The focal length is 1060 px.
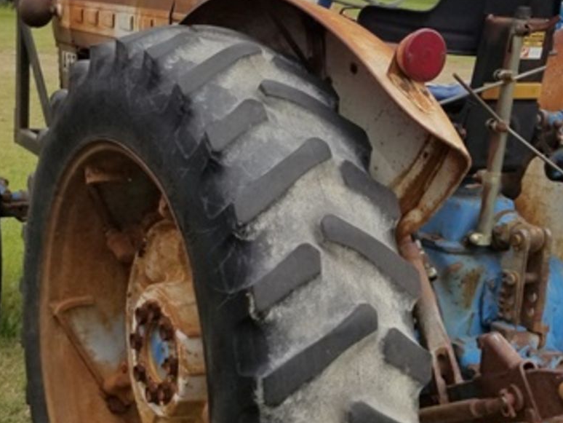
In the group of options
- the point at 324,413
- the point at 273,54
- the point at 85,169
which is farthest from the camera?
the point at 85,169

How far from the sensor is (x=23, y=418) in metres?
3.65

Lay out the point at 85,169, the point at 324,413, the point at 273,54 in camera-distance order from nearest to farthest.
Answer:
the point at 324,413
the point at 273,54
the point at 85,169

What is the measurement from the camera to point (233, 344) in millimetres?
1790

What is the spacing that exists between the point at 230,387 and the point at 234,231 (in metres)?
0.27

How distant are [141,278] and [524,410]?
1043 mm

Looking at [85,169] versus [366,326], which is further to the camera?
[85,169]

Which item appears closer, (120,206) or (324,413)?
(324,413)

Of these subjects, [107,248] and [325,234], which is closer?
[325,234]

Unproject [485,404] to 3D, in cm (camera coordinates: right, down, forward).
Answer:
(38, 36, 201)

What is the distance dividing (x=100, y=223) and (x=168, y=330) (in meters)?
0.64

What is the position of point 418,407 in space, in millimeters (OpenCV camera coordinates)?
(263, 376, 2038)

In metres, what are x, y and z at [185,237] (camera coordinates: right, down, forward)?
(-0.18, 0.05, 1.93)

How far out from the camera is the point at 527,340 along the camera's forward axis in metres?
2.43

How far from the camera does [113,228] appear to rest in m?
2.74

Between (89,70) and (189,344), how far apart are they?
25.9 inches

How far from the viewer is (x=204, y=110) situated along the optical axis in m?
1.94

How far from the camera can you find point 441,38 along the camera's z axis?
193 centimetres

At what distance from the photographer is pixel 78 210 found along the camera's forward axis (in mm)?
2654

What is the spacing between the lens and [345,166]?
1.90m

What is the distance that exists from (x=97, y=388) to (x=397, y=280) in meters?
1.22

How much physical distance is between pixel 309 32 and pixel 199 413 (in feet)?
2.79

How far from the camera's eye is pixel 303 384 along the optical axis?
1753 mm
